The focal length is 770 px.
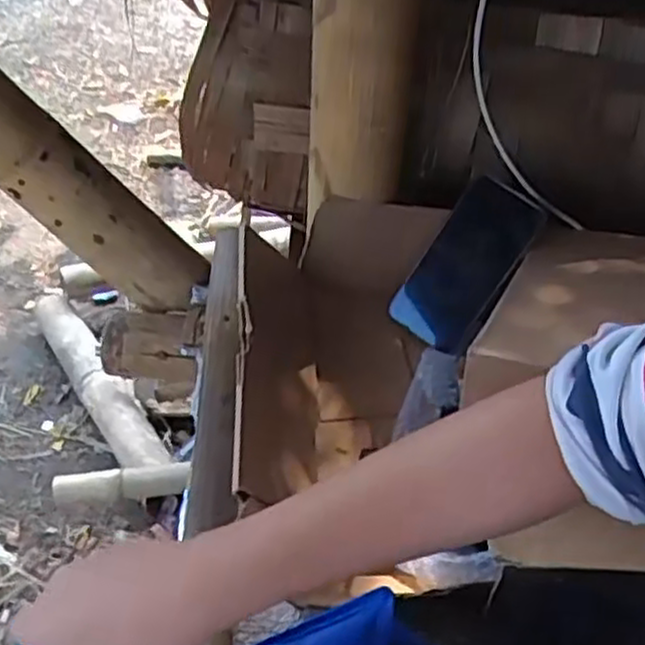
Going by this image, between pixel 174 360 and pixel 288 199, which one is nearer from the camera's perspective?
pixel 174 360

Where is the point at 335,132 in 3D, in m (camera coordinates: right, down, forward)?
(0.011, -0.153, 0.623)

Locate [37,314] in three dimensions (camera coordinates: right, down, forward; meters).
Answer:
(-0.582, -0.016, 1.619)

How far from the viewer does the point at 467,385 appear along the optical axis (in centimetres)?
57.2

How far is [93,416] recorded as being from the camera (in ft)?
4.694

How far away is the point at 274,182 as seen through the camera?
806 millimetres

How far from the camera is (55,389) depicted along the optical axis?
59.15 inches

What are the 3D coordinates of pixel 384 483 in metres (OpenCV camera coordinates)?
(0.033, 0.084, 0.401)

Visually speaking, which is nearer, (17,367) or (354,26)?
(354,26)

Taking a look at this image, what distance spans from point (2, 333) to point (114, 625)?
1325 mm

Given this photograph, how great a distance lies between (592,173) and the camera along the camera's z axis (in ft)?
2.639

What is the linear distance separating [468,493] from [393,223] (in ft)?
1.117

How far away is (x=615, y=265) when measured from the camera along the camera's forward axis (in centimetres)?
65.2

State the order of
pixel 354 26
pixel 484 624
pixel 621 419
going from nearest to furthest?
pixel 621 419, pixel 484 624, pixel 354 26

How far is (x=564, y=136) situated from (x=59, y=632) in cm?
63.9

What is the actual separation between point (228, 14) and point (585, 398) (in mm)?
489

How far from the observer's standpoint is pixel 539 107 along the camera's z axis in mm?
752

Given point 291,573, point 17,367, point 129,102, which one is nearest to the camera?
point 291,573

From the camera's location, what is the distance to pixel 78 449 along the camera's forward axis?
4.655 ft

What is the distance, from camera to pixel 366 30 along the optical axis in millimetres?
584

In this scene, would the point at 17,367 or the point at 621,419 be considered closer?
the point at 621,419

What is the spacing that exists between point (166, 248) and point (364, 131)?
0.757 feet

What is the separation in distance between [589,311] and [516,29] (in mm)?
331
